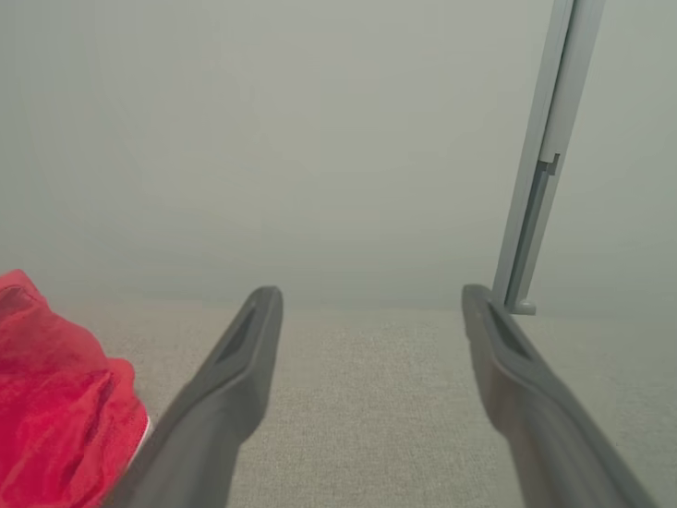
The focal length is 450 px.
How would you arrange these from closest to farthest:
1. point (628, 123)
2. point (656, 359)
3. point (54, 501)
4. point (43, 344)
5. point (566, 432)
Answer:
point (566, 432) → point (54, 501) → point (43, 344) → point (656, 359) → point (628, 123)

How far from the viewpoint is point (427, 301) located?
2.466ft

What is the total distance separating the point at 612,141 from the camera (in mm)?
677

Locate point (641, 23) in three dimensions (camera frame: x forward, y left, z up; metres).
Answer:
(0.620, -0.441, 0.338)

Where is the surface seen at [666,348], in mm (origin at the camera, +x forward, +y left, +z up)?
(413, -325, -94)

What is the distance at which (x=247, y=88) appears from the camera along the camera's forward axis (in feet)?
2.05

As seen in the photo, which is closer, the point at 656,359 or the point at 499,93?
the point at 656,359

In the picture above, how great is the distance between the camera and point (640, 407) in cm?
31.9

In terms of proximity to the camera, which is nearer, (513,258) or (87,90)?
(87,90)

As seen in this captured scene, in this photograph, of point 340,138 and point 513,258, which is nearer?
point 340,138

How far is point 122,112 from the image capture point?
62.6 cm

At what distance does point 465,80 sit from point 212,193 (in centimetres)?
39.5

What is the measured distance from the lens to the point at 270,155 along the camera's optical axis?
0.66 m

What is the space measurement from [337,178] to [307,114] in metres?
0.10

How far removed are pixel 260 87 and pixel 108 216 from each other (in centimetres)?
28.5

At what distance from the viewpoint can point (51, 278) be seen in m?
0.70

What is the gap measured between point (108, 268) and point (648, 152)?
2.809 feet

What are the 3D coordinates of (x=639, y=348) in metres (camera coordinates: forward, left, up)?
(0.408, -0.292, -0.092)

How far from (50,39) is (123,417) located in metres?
0.54

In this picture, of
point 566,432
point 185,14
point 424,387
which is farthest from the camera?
point 185,14

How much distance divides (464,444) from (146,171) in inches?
22.16

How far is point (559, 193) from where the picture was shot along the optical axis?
2.322 feet

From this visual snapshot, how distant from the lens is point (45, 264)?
2.283 ft
